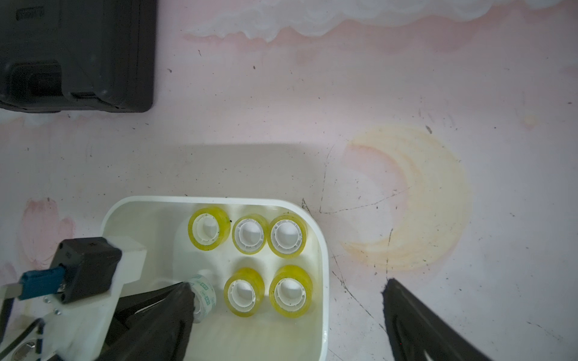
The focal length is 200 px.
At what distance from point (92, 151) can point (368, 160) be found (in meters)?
0.398

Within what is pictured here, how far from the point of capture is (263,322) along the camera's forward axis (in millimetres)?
252

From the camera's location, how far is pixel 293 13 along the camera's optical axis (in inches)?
9.84

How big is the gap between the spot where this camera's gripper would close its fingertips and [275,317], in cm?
19.0

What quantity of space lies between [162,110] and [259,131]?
0.147m

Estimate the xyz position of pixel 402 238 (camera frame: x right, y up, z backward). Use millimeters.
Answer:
(129, -63, -225)

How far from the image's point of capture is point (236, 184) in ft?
0.860

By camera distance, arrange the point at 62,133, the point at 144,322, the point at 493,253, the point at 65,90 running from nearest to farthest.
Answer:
the point at 144,322, the point at 493,253, the point at 65,90, the point at 62,133

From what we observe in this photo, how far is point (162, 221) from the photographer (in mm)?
282

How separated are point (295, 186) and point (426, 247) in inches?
6.19

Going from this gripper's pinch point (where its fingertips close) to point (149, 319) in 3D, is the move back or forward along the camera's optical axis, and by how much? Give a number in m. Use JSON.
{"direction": "back", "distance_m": 0.024}

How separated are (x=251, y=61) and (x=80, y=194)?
1.058ft

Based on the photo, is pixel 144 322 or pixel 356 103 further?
pixel 356 103

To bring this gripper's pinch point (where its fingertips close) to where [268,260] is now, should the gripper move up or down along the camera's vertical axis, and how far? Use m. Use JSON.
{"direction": "down", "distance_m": 0.046}

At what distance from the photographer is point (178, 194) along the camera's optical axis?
0.914ft

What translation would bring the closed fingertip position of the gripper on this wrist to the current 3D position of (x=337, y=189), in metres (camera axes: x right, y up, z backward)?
(0.060, 0.038, -0.143)

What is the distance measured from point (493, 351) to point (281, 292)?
22.5 cm

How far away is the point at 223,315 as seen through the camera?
26.3 centimetres

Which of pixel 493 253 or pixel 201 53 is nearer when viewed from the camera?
pixel 493 253

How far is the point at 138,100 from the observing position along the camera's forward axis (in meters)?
0.262

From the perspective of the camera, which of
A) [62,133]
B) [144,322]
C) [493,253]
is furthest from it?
[62,133]

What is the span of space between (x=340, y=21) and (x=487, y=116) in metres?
0.188

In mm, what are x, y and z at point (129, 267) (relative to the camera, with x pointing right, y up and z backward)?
(-139, -74, -179)

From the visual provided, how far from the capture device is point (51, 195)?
32.2cm

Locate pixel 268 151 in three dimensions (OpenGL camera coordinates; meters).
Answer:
(-0.022, 0.030, -0.254)

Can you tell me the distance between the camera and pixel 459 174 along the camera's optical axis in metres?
0.215
